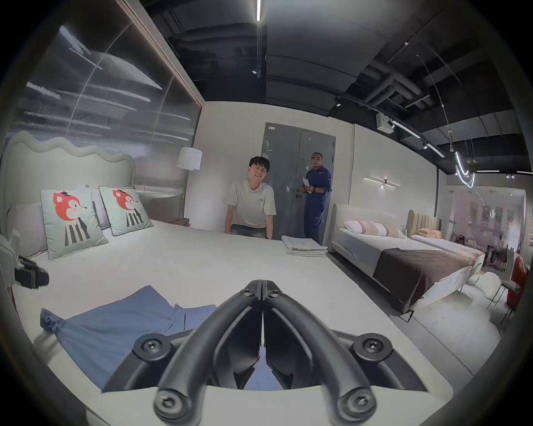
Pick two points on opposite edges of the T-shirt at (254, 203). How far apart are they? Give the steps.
Actual span: about 49.5 cm
Endpoints: (224, 197), (275, 207)
Span in the image = sqrt((275 - 224)^2 + (207 - 197)^2) = 52 px
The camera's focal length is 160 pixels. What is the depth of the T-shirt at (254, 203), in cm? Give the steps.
Depth = focal length * actual span / span in the image = 160 * 49.5 / 52 = 152.3 cm
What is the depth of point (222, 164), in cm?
273.6
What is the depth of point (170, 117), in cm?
176.5
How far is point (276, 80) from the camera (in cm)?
191.1
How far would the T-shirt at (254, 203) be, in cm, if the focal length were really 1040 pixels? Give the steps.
Depth = focal length * actual span / span in the image = 1040 * 49.5 / 52 = 990.0 cm
